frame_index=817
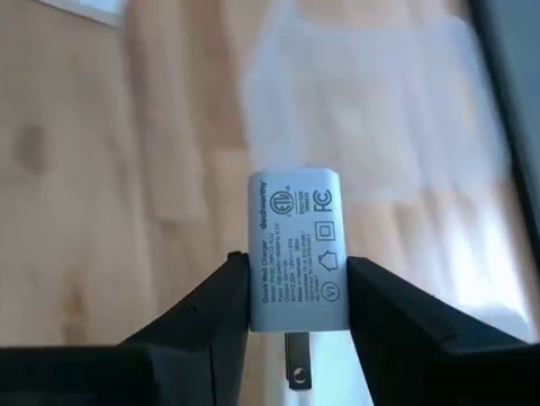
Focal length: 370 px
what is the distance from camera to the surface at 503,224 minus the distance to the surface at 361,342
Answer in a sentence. It's 30.8 centimetres farther away.
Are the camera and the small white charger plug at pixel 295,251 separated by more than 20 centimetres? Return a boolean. False
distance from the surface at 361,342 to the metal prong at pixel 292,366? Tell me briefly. About 2.2 centimetres.
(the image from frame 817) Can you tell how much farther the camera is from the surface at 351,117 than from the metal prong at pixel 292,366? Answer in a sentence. The surface at 351,117 is 24.0 centimetres farther back.
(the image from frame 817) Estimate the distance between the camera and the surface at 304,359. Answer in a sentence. The depth is 9.9 centimetres.
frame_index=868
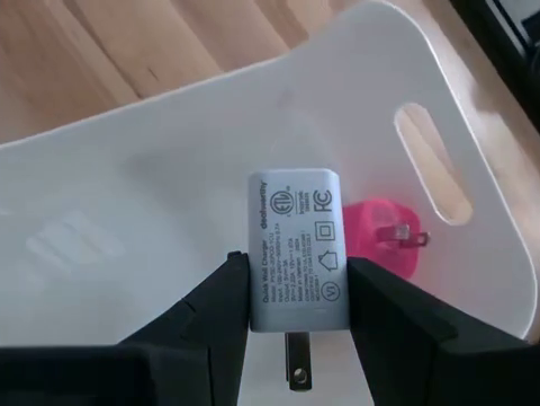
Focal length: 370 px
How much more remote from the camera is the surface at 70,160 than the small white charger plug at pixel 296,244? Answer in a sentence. The gap is 5.7 centimetres.
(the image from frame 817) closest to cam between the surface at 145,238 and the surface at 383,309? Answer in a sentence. That's the surface at 383,309.
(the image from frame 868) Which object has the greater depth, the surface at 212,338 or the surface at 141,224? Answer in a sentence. The surface at 141,224, it's more distant.
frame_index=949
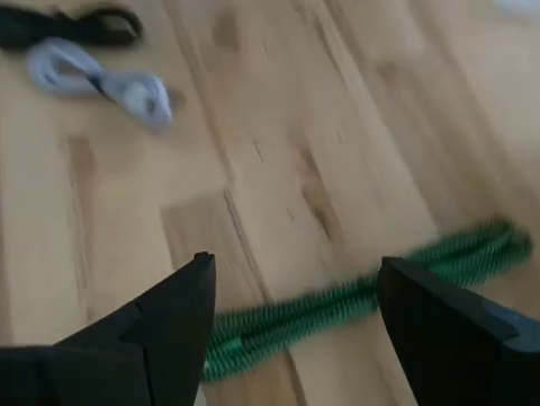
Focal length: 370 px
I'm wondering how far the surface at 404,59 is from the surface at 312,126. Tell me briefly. approx 6.3 centimetres
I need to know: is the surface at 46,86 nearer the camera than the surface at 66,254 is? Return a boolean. False
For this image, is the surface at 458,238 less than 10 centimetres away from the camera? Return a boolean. False
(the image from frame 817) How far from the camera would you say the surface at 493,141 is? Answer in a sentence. It's 41.7 centimetres away.
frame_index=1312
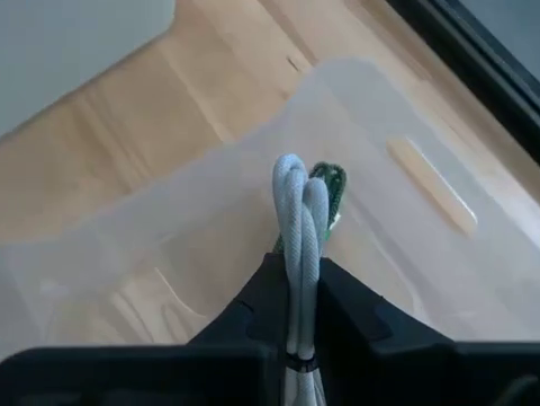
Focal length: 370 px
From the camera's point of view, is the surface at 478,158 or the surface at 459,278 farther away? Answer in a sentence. The surface at 478,158 lies farther out.
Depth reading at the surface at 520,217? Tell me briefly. Somewhere near 23.7 centimetres.
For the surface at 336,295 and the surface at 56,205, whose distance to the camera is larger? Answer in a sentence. The surface at 56,205 is the more distant one.
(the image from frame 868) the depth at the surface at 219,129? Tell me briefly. About 18.2 centimetres.
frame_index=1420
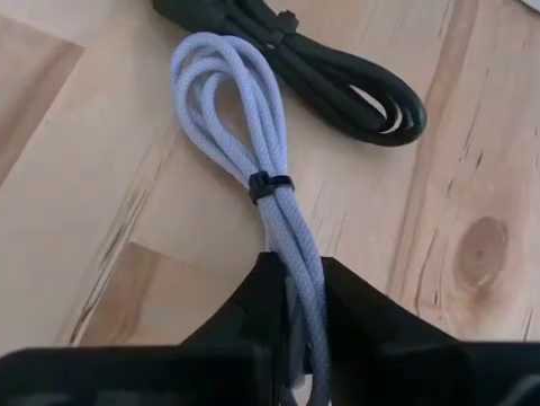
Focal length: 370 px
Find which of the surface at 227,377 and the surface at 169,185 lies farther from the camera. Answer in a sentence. I'd go with the surface at 169,185.
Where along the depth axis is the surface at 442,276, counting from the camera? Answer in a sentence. Its depth is about 11.7 centimetres.
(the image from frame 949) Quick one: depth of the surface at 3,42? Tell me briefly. 22.3 centimetres, roughly.
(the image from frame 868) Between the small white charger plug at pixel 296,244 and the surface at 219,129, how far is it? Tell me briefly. About 10.2 centimetres.
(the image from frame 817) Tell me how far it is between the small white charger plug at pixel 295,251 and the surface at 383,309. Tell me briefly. ~3.0 centimetres
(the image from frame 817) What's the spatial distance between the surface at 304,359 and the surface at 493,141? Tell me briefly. Around 41.7 centimetres, point to point.
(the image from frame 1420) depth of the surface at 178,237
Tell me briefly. Approximately 11.2 centimetres.
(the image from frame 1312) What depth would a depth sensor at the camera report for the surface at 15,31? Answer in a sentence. The depth is 16.6 centimetres.
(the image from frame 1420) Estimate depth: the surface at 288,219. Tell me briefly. About 9.7 centimetres.
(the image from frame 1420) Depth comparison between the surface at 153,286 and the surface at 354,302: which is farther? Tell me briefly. Farther: the surface at 153,286
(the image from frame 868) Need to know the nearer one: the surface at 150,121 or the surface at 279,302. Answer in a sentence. The surface at 279,302 sits closer.
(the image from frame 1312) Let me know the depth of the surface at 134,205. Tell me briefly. Roughly 20.2 centimetres from the viewpoint.
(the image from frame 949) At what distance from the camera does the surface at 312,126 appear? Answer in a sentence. The surface at 312,126 sits about 19.9 centimetres away.
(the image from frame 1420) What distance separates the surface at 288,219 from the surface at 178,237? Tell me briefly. Estimated: 3.7 centimetres.
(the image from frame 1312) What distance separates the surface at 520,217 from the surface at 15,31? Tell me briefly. About 30.2 centimetres, straight-line.
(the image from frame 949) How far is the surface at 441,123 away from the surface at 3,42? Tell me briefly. Straight line: 26.2 centimetres.
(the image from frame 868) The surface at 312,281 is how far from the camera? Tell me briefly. About 9.5 centimetres from the camera.
